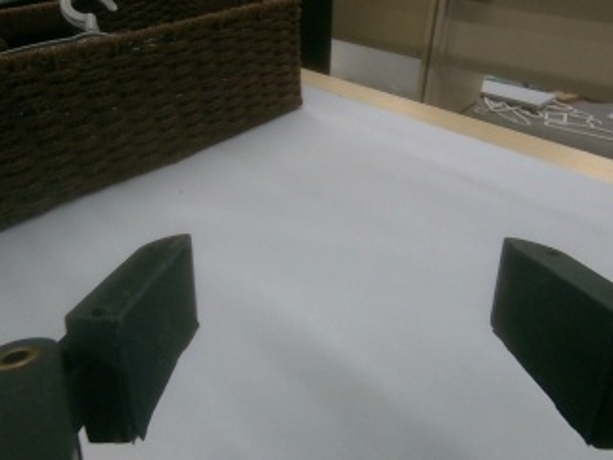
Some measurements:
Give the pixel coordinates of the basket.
(92, 94)
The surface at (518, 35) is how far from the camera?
145 centimetres
